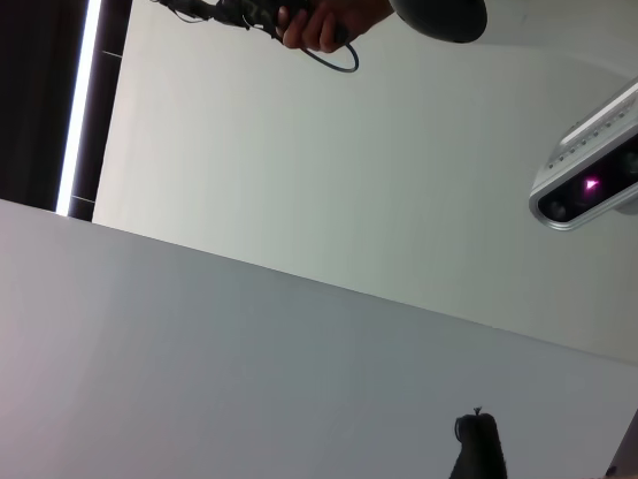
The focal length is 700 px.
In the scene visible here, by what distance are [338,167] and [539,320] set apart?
0.878 metres

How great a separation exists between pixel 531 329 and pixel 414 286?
0.419m

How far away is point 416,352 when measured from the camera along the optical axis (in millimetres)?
734

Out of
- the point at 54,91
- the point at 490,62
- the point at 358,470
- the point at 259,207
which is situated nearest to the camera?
the point at 358,470

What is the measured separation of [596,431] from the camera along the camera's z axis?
695mm

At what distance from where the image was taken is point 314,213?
8.628 ft

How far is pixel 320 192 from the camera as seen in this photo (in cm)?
261.1

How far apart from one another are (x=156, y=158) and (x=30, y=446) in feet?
7.148

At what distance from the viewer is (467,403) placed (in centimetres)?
71.9

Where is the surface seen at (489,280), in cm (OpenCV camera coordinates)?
(58.2, 14.0, 242.2)

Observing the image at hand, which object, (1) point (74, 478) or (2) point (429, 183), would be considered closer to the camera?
(1) point (74, 478)

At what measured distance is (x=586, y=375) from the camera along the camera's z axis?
70.3 centimetres

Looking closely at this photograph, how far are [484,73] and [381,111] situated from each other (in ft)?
1.213

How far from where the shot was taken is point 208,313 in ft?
2.550

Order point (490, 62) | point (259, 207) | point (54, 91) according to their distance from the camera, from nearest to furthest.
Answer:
point (490, 62), point (259, 207), point (54, 91)

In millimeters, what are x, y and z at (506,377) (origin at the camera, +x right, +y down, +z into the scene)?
(189, 139, 716)

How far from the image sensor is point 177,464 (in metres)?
0.765

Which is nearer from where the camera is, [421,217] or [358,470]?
[358,470]

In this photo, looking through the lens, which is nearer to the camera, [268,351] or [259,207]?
[268,351]

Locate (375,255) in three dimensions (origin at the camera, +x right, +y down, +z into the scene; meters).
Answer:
(0.206, 0.057, 2.564)

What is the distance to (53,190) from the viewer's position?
11.075 ft

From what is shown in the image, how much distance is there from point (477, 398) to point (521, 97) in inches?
71.40

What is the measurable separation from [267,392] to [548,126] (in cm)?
183.6
